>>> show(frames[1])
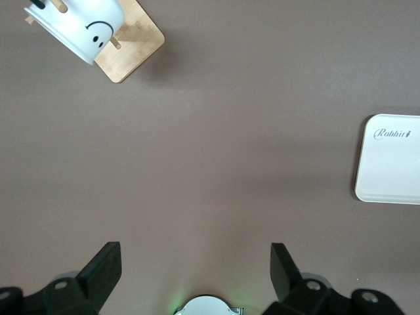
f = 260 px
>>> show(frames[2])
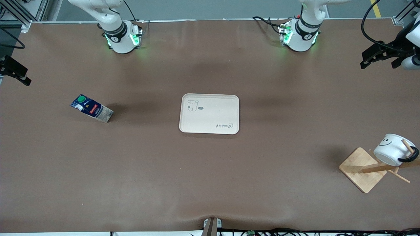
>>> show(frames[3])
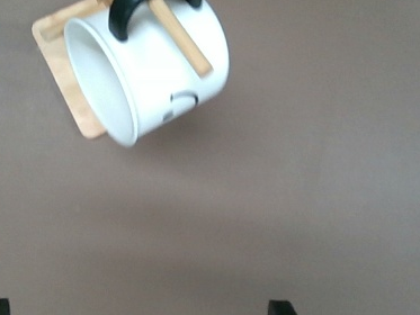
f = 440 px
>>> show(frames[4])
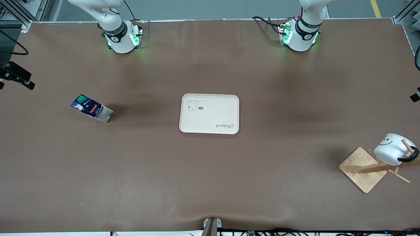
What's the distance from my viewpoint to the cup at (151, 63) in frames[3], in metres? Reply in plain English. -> Approximately 0.281 metres.
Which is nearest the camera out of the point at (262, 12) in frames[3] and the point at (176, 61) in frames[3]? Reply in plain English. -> the point at (176, 61) in frames[3]
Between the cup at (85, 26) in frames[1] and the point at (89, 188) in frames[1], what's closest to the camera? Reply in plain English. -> Pretty sure it's the cup at (85, 26) in frames[1].
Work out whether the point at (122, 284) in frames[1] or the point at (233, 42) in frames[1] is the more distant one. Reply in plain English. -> That would be the point at (122, 284) in frames[1].
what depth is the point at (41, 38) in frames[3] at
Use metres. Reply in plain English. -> I'd say 0.526 metres.
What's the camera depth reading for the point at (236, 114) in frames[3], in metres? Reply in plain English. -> 0.594 metres.
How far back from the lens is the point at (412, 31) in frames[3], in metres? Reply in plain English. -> Maybe 0.651 metres.
